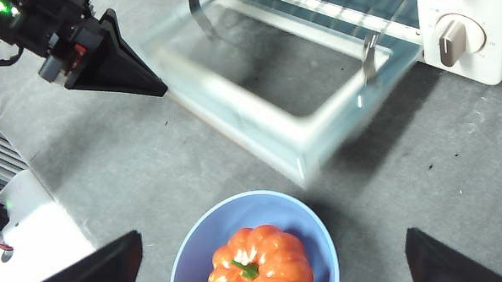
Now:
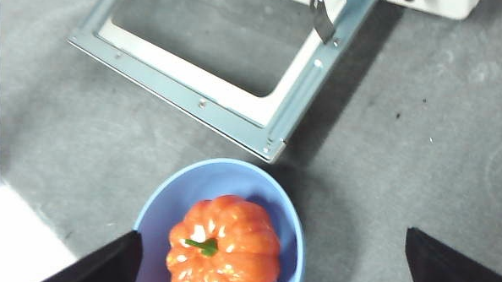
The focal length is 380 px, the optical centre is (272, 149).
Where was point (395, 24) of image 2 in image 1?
[432, 86]
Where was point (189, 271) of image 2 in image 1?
out of view
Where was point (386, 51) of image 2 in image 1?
[422, 109]
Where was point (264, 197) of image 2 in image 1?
[300, 231]
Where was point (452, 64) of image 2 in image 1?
[483, 125]
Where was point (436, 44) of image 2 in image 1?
[468, 106]
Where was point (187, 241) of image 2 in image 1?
[231, 262]
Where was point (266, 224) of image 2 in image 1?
[303, 255]
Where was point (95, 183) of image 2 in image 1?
[140, 205]
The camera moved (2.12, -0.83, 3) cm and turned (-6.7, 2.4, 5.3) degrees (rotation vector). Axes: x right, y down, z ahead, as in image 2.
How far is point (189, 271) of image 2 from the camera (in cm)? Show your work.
In image 1: out of view, so can't triangulate
Depth by eye ≈ 25.9 cm
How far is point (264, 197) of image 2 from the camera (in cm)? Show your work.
In image 1: (300, 231)
Lens distortion: small
With the camera's turn undone = (300, 231) rotated by (6.7, -2.4, -5.3) degrees = (289, 183)
Shift in x = 289 - 264 = 25 px
Pixels from centre = 289 - 272 = 17 px
Depth = (focal length * move right - pixels from centre * move ahead) / shift = (380 * 2.12 - 17 * 3) / 25 = (805.6 - 51) / 25 = 754.6 / 25 = 30.2 cm
